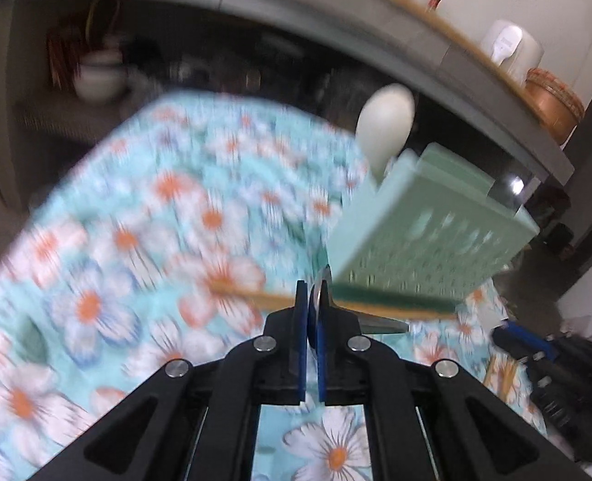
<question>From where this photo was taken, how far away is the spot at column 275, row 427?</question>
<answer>0.142 m</answer>
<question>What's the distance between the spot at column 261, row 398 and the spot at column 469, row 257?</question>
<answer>0.223 m</answer>
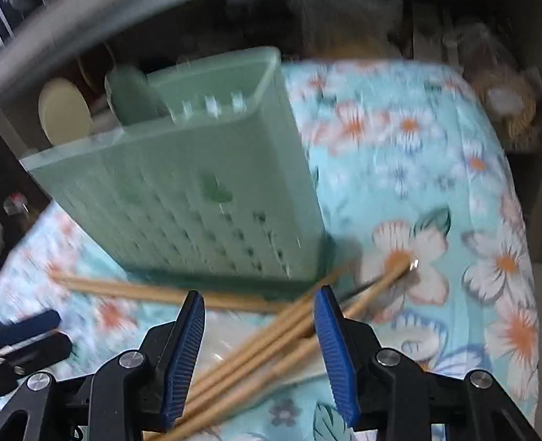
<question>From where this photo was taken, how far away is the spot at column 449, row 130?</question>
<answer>0.258 m</answer>
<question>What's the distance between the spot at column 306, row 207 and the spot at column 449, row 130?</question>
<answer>0.183 m</answer>
